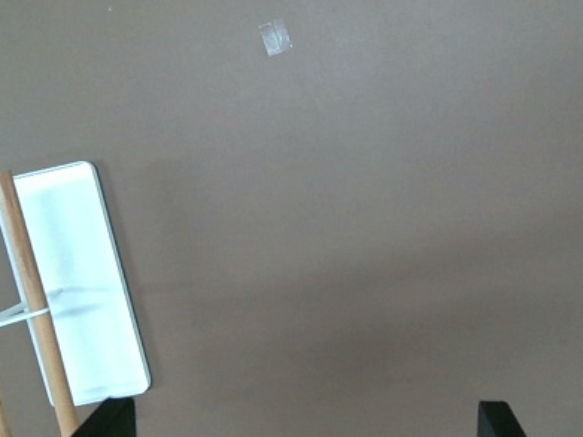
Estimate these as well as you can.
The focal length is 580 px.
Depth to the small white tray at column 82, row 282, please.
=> Along the camera's viewing axis, the small white tray at column 82, row 282 is 597 millimetres out.
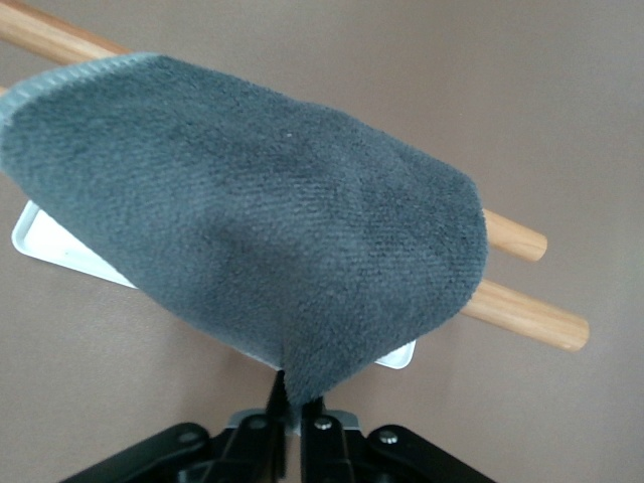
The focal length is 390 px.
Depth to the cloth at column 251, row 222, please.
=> Along the camera's viewing axis, the cloth at column 251, row 222 is 107 millimetres out.
